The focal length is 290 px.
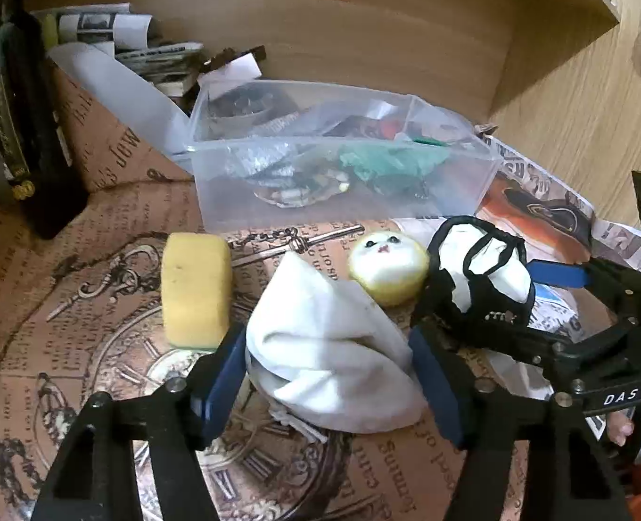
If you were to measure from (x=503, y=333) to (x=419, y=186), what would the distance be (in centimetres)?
13.6

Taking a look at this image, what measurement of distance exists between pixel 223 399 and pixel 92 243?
188 mm

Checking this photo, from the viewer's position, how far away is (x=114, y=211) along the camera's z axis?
0.20m

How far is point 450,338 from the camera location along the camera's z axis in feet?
0.51

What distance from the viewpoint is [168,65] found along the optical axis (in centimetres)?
21.1

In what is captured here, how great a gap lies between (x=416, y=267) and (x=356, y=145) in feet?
0.28

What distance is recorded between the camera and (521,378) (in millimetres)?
137

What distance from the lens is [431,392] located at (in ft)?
0.28

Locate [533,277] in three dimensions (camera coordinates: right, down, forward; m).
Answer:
(0.177, 0.016, 0.194)

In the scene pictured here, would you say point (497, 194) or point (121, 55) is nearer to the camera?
point (121, 55)

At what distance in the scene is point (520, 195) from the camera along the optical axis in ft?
1.11

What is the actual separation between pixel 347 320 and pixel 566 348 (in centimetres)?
10.8

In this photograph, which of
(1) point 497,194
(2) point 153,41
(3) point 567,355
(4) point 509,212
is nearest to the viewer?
(3) point 567,355

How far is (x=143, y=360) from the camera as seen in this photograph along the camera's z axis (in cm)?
12.1

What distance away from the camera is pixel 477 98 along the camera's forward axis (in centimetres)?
41.9

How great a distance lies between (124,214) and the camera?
20.1cm

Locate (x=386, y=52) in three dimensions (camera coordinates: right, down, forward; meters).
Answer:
(0.096, -0.313, 0.345)

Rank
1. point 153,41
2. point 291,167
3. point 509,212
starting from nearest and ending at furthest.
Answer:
point 291,167 → point 153,41 → point 509,212

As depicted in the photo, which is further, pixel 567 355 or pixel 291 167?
pixel 291 167

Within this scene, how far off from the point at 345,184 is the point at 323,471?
0.17 meters

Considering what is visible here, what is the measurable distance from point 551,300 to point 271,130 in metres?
0.33

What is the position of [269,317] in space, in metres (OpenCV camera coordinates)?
(-0.018, 0.020, 0.102)
